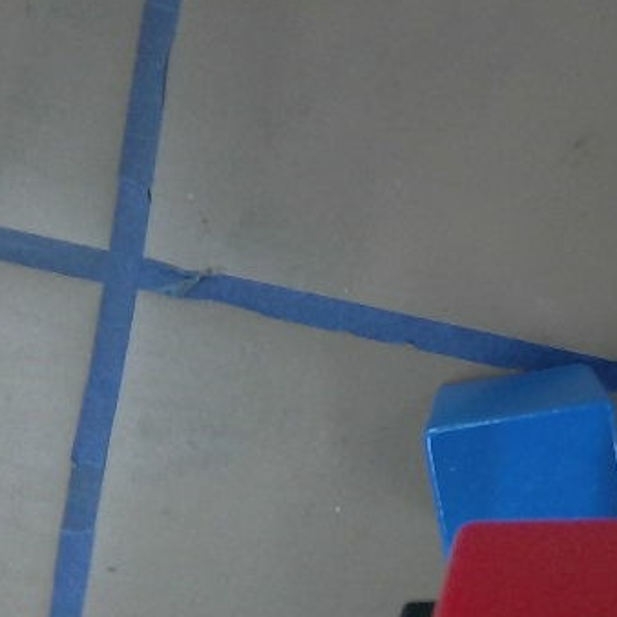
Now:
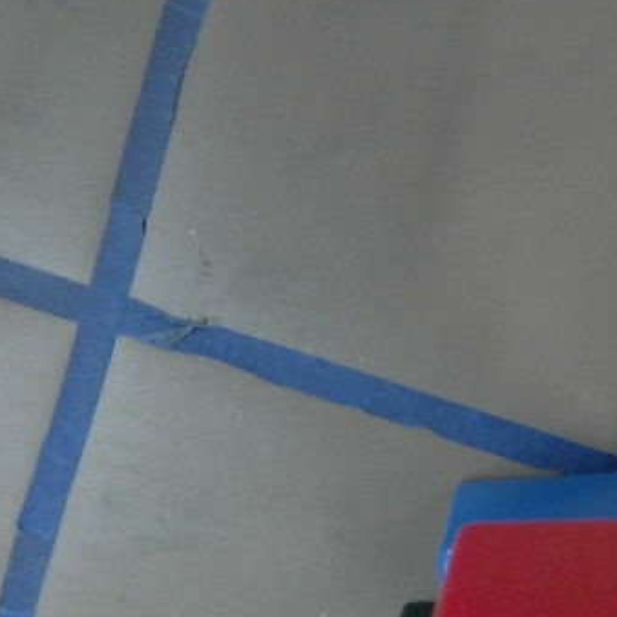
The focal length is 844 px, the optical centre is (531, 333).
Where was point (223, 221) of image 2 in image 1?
[215, 184]
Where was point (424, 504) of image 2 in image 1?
[411, 408]
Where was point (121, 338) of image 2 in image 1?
[140, 292]
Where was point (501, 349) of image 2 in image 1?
[462, 270]
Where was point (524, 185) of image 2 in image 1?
[467, 128]
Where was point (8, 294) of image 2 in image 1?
[40, 264]
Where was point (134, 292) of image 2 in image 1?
[147, 253]
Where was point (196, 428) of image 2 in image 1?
[212, 362]
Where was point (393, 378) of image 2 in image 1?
[374, 304]
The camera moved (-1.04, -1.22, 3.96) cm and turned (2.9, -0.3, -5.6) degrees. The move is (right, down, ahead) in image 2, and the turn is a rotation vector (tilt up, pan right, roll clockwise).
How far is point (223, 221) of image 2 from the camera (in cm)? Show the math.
In image 1: (215, 184)
Lens distortion: small
With the camera's turn undone = (215, 184) rotated by (-2.9, 0.3, 5.6) degrees = (236, 198)
Parallax in y = 198 - 221 = -23 px
Pixels from centre = 198 - 333 = -135 px
Depth = (focal length * move down - pixels from centre * move ahead) / parallax = (844 * (-1.22) - (-135) * 3.96) / (-23) = (-1029.68 - (-534.6)) / (-23) = -495.08 / (-23) = 21.5 cm
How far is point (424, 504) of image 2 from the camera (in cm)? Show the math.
In image 1: (411, 408)
Lens distortion: small
With the camera's turn undone = (411, 408) rotated by (-2.9, 0.3, 5.6) degrees = (406, 439)
Parallax in y = 439 - 504 = -65 px
Pixels from centre = 439 - 333 = 106 px
Depth = (focal length * move down - pixels from centre * move ahead) / parallax = (844 * (-1.22) - 106 * 3.96) / (-65) = (-1029.68 - 419.76) / (-65) = -1449.44 / (-65) = 22.3 cm
